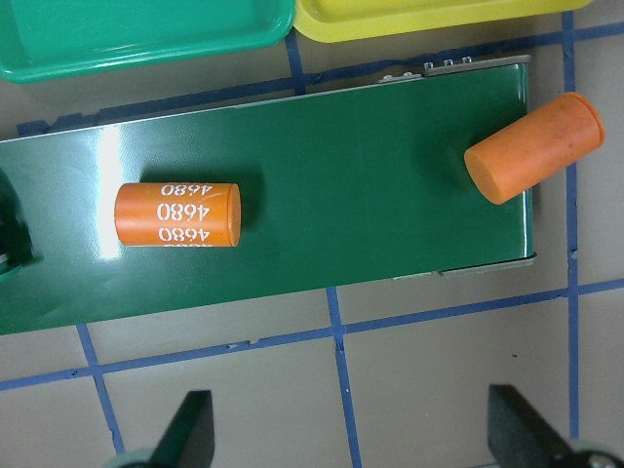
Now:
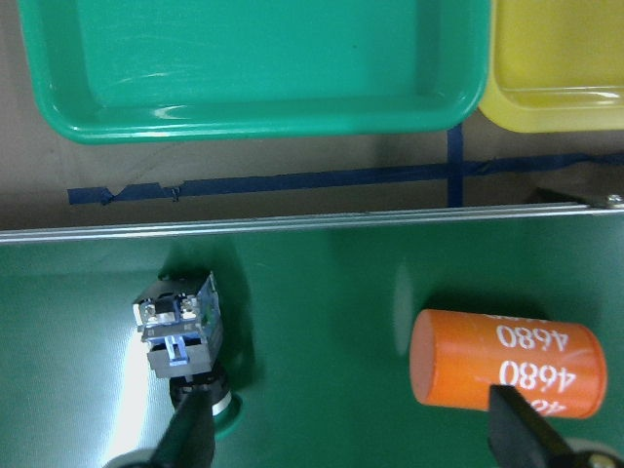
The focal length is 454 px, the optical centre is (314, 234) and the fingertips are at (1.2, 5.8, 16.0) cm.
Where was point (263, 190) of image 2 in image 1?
[158, 110]
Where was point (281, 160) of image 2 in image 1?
[167, 86]
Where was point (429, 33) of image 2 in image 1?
out of view
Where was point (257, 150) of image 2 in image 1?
[148, 79]
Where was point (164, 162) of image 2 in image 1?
[82, 97]
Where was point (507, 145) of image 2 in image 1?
[333, 58]
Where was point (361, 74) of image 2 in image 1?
[213, 15]
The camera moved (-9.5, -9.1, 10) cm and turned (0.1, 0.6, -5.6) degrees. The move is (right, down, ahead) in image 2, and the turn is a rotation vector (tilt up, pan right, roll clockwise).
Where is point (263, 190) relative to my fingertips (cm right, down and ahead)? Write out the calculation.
Match in image 1: (158, 110)
Lens distortion: small
Corrected for the turn = (158, 110) rotated by (-0.1, -0.6, 5.6) degrees = (166, 96)
Disparity in x = 166 - 263 = -97 px
Pixels from centre = 166 - 314 = -148 px
Depth = (focal length * move right - pixels from centre * move ahead) / disparity = (454 * (-9.5) - (-148) * 10) / (-97) = (-4313 - (-1480)) / (-97) = -2833 / (-97) = 29.2 cm
Right of the camera = (x - centre x) * depth / focal length = (263 - 314) * 29.2 / 454 = -3.3 cm
Down from the camera = (y - centre y) * depth / focal length = (190 - 234) * 29.2 / 454 = -2.8 cm
Offset = (right, down, depth) - fingertips = (-3.3, -2.8, 29.2) - (1.2, 5.8, 16.0) = (-4.5, -8.6, 13.2) cm
Is that point where the fingertips would close? no
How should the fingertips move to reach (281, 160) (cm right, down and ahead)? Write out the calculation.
Match in image 1: (167, 86)
Lens distortion: small
Corrected for the turn = (167, 86) rotated by (-0.1, -0.6, 5.6) degrees = (177, 72)
Disparity in x = 177 - 281 = -104 px
Pixels from centre = 177 - 314 = -137 px
Depth = (focal length * move right - pixels from centre * move ahead) / disparity = (454 * (-9.5) - (-137) * 10) / (-104) = (-4313 - (-1370)) / (-104) = -2943 / (-104) = 28.3 cm
Right of the camera = (x - centre x) * depth / focal length = (281 - 314) * 28.3 / 454 = -2.1 cm
Down from the camera = (y - centre y) * depth / focal length = (160 - 234) * 28.3 / 454 = -4.6 cm
Offset = (right, down, depth) - fingertips = (-2.1, -4.6, 28.3) - (1.2, 5.8, 16.0) = (-3.3, -10.4, 12.3) cm
Is that point where the fingertips would close? no
